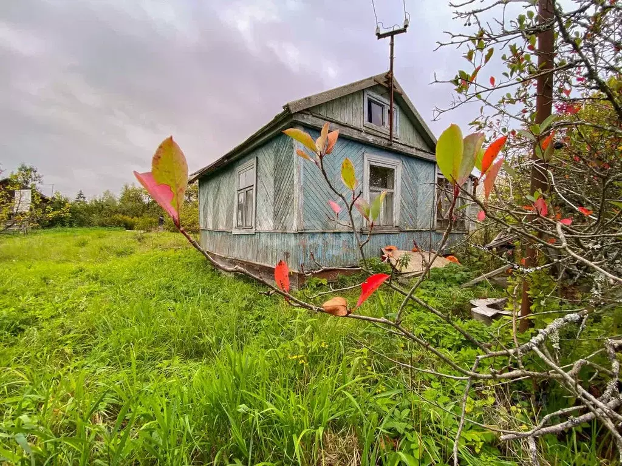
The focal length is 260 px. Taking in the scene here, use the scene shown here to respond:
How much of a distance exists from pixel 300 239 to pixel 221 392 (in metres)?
2.88

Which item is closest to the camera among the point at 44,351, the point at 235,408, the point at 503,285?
the point at 235,408

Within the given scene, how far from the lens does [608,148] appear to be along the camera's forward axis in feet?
5.95

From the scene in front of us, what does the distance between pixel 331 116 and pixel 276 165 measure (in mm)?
1347

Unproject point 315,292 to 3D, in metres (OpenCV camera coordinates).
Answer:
(0.07, 0.93, 4.07)

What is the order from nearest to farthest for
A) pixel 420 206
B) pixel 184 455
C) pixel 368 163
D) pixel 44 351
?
pixel 184 455
pixel 44 351
pixel 368 163
pixel 420 206

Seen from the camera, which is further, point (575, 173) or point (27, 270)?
point (27, 270)

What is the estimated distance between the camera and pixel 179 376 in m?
2.02

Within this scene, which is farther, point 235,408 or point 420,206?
point 420,206

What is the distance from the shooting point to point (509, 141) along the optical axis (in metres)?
2.36

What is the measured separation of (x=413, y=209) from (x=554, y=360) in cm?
515

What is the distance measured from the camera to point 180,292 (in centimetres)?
436

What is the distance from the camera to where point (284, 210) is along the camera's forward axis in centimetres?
450

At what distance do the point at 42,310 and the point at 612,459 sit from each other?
5.59m

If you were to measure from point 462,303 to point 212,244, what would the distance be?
708cm

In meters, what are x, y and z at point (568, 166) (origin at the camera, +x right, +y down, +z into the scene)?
(1.68, -0.43, 1.70)

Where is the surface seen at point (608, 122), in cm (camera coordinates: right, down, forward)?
(261, -97, 228)

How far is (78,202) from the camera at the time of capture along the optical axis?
2655 centimetres

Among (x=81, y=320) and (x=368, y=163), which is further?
(x=368, y=163)

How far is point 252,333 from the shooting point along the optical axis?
279cm

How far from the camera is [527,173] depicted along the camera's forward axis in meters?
2.07

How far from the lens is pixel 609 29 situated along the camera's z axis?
155cm

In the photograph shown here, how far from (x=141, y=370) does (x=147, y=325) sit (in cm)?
81
